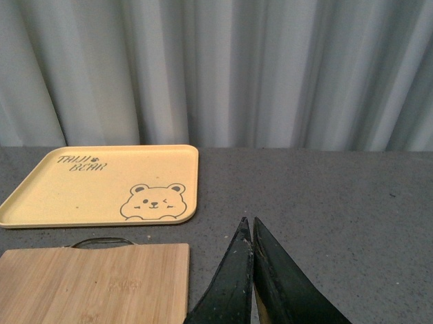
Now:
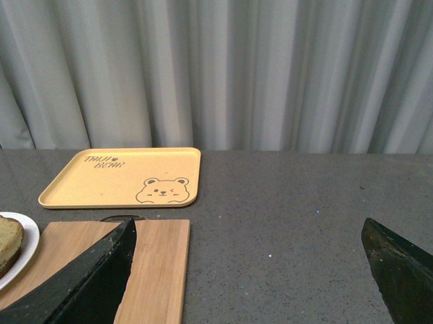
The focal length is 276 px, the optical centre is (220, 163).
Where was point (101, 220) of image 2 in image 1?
[74, 245]
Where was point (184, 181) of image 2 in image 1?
[180, 188]
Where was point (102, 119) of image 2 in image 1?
[79, 111]
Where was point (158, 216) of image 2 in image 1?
[148, 237]
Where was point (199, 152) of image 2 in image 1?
[196, 150]
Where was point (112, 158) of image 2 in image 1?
[92, 159]
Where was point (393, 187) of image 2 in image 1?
[428, 193]
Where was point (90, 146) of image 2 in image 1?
[66, 143]
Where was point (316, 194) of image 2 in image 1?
[340, 204]
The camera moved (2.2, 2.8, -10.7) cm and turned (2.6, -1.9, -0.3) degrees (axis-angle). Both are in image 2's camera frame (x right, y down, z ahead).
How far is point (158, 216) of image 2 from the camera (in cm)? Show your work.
Match in image 1: (148, 237)
Lens distortion: small
Without the rotation = (148, 237) rotated by (-2.6, 1.9, 0.3) degrees = (156, 250)
Shift in y = 250 − 216 = 34 px
Pixels from centre = 250 − 163 = 87 px
Depth = (focal length × move down − pixels from centre × move ahead) / shift = (276 × 2.8 − 87 × (-10.7)) / 34 = (772.8 − (-930.9)) / 34 = 1703.7 / 34 = 50.1 cm
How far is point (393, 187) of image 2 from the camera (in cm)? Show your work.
Match in image 1: (428, 193)
Lens distortion: small
Without the rotation = (428, 193) rotated by (-2.6, 1.9, 0.3) degrees = (444, 208)
Shift in x = 444 − 393 = 51 px
Pixels from centre = 444 − 220 = 224 px
Depth = (focal length × move right − pixels from centre × move ahead) / shift = (276 × 2.2 − 224 × (-10.7)) / 51 = (607.2 − (-2396.8)) / 51 = 3004 / 51 = 58.9 cm
